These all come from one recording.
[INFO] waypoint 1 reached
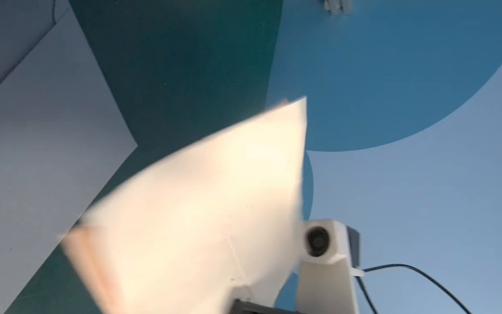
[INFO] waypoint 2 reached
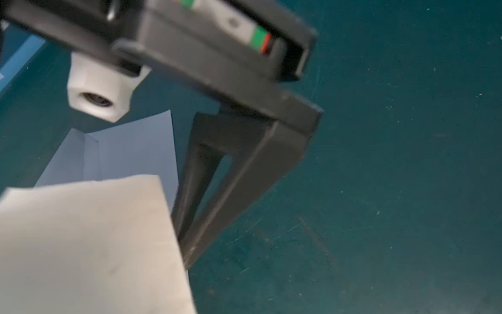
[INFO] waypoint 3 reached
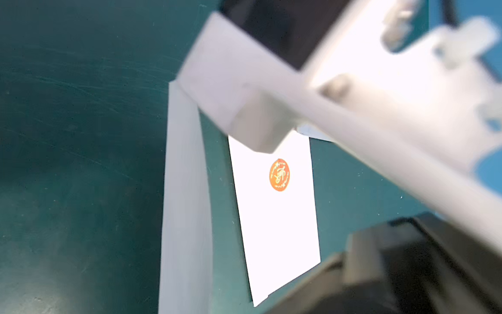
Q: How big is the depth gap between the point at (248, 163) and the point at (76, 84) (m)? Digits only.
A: 0.095
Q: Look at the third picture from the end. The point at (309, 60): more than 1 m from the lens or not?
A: no
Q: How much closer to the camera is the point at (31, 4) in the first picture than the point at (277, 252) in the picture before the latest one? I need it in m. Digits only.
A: 0.111
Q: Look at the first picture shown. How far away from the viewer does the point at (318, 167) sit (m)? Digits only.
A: 0.525
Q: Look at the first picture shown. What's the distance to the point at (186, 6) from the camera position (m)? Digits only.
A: 0.268
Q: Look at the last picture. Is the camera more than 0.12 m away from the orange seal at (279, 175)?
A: yes
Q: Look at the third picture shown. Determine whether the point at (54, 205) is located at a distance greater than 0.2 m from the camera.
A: no
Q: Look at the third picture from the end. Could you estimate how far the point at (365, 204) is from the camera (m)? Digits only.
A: 0.507
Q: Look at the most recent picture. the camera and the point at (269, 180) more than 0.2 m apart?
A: yes
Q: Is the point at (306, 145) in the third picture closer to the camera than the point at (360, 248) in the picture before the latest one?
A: no
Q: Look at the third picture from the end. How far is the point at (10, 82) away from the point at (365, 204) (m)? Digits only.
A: 0.495
